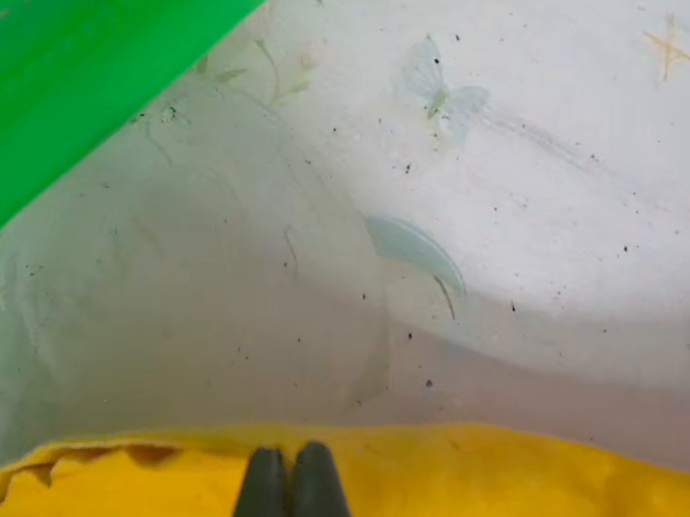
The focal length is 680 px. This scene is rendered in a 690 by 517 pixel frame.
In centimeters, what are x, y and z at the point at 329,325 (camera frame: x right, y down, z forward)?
(-0.7, 2.1, 27.1)

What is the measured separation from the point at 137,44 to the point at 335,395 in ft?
0.539

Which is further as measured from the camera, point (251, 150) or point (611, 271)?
point (611, 271)

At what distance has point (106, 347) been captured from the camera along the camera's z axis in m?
0.232

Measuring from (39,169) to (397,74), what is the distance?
18.0 centimetres

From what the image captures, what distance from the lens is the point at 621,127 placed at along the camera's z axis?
341mm

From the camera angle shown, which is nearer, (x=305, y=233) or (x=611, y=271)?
(x=305, y=233)

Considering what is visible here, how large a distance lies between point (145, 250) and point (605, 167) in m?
0.220

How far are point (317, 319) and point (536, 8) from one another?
17.2 centimetres

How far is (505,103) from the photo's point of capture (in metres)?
0.308

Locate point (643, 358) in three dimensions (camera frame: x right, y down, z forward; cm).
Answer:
(13.7, 3.8, 34.6)

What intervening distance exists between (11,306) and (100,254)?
0.100 feet

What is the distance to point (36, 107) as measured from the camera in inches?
5.22

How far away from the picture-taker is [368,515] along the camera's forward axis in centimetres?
23.7

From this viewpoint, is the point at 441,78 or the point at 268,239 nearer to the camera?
the point at 268,239

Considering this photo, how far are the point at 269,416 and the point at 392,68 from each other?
13.6 centimetres

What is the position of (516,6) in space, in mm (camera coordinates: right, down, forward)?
(80, -111, 311)

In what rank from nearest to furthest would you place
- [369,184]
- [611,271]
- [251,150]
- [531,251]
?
[251,150], [369,184], [531,251], [611,271]

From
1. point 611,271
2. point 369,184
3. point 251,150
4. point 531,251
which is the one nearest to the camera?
point 251,150

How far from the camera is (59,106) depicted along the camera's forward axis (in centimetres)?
13.3

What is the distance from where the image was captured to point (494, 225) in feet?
1.004

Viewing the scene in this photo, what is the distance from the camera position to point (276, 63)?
256 millimetres

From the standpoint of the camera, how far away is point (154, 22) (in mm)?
142
